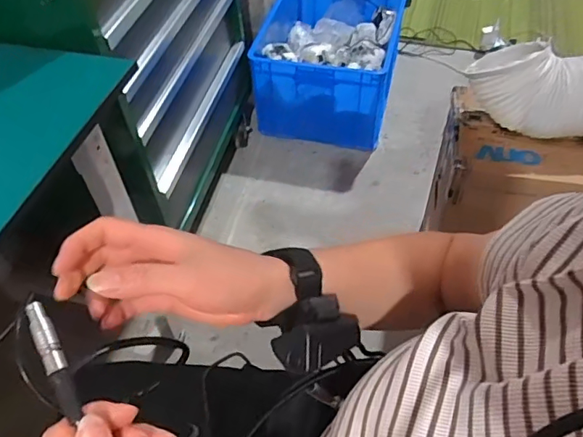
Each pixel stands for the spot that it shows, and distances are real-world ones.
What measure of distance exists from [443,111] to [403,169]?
0.37m

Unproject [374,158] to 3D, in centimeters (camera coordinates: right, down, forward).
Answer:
(25.6, -18.8, 157.1)

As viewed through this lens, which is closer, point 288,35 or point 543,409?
point 543,409

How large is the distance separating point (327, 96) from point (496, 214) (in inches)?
27.27

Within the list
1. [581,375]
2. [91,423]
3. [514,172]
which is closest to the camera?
[581,375]

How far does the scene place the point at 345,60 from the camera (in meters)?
1.76

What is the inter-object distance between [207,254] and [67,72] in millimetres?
516

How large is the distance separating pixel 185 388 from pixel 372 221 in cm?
96.7

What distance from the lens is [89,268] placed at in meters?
0.36

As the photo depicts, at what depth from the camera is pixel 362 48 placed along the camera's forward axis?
166.3 centimetres

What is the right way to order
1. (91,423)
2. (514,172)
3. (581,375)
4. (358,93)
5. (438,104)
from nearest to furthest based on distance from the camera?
1. (581,375)
2. (91,423)
3. (514,172)
4. (358,93)
5. (438,104)

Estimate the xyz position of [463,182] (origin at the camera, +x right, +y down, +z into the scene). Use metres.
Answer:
(0.314, -0.067, 0.935)

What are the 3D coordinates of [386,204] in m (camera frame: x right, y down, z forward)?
(0.280, -0.045, 1.515)

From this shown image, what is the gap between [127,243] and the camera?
35.2 centimetres

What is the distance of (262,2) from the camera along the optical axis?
1722mm

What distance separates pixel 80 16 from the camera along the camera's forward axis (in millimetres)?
746

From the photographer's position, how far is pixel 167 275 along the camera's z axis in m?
0.32

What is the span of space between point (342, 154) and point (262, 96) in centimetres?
31.7

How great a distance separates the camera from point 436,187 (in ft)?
3.86

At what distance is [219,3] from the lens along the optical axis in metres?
1.32

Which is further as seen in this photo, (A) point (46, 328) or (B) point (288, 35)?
(B) point (288, 35)

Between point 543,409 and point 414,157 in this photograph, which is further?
point 414,157

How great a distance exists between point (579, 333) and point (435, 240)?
211 millimetres
